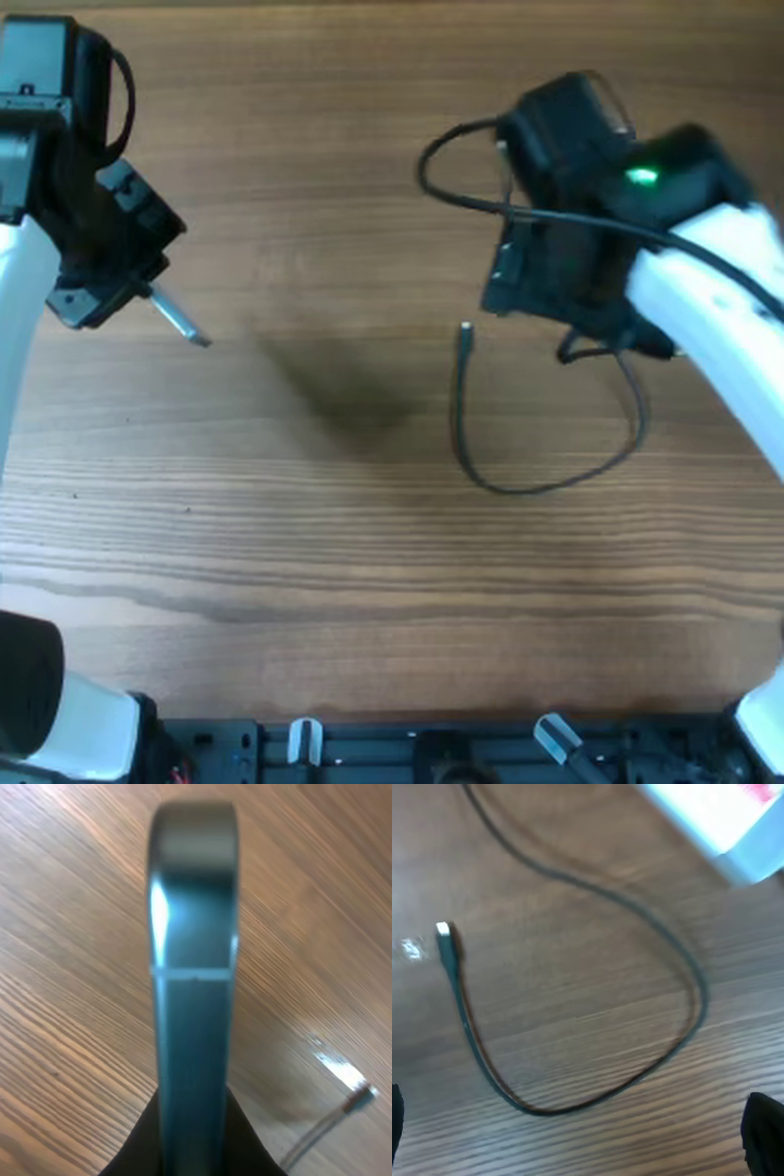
Query: Point the gripper at the socket at (x=734, y=815): going by the camera picture, up or down? Answer in a sentence.
Result: It has to go up to point at the socket at (x=734, y=815).
Query: How far ahead of the fingertips is the plug at (x=445, y=938), measured along the gripper's pointing direction? Tell me briefly.
Result: 159 mm ahead.
Query: Report the distance the socket at (x=734, y=815) lies ahead of the fingertips along the gripper's heading. Tell me briefly.
Result: Around 153 mm forward.
Query: How far sideways must you move the gripper to be aligned with the socket at (x=734, y=815)? Tell me briefly.
Result: Close to 93 mm right.
Query: What is the lateral distance, with direction, from the gripper tips to the plug at (x=445, y=938)? Tell me briefly.
Result: Probably 88 mm left.
